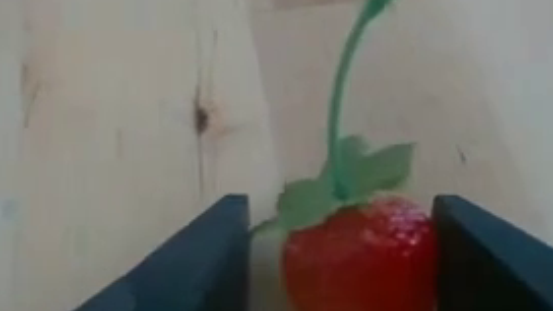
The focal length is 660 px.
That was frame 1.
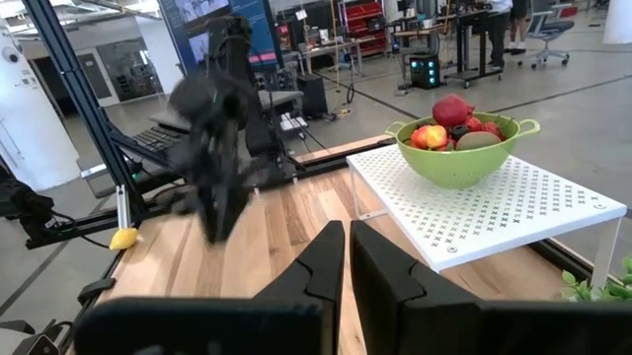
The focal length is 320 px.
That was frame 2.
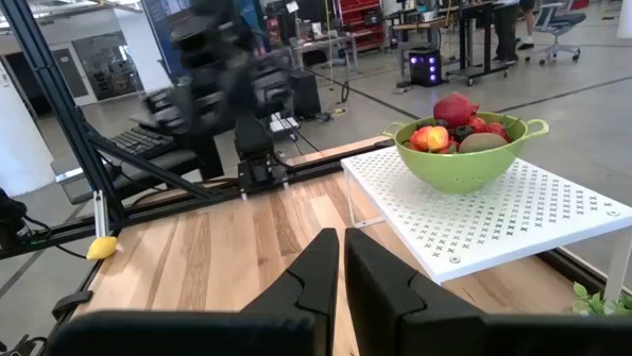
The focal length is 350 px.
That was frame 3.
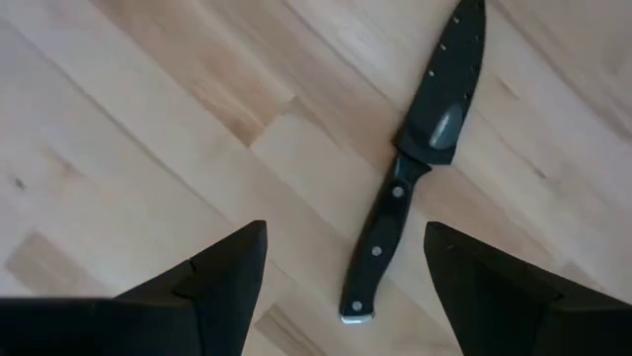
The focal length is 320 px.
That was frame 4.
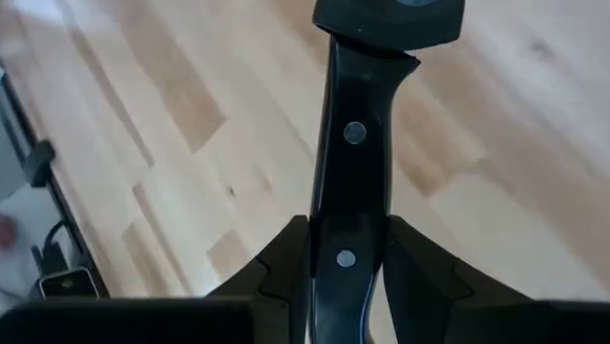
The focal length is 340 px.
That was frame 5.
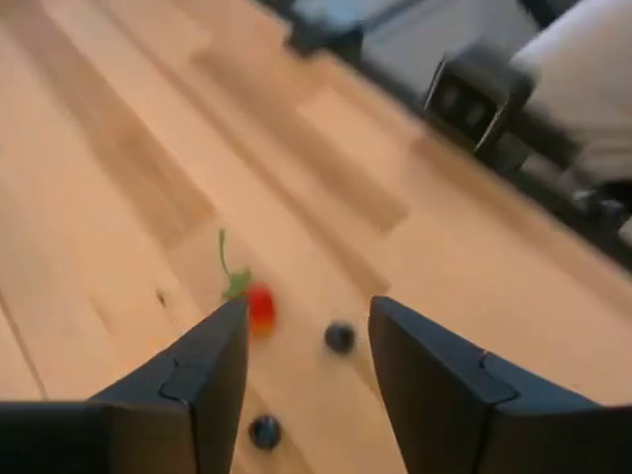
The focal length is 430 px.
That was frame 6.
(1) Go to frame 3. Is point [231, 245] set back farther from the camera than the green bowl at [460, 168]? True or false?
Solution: True.
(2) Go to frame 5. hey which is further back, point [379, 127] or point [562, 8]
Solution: point [562, 8]
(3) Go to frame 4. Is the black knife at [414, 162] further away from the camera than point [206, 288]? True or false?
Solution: True.
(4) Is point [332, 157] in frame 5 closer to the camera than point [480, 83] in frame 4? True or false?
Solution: True.
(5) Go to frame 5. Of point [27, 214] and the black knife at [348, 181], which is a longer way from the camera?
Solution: point [27, 214]
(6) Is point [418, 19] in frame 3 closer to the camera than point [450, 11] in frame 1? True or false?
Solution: False.
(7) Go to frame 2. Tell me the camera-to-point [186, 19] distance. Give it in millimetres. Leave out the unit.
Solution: 1238
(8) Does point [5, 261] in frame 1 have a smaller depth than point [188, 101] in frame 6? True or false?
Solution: True.
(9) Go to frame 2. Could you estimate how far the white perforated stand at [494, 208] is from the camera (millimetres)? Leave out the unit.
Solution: 378
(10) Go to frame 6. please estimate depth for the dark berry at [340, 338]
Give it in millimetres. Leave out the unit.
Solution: 215
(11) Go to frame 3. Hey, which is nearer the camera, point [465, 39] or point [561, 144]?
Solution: point [561, 144]
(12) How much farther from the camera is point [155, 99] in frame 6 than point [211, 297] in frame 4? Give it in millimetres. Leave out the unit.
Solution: 242
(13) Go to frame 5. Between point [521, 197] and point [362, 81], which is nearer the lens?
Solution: point [362, 81]
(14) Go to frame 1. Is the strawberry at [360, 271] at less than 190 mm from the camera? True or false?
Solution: True.
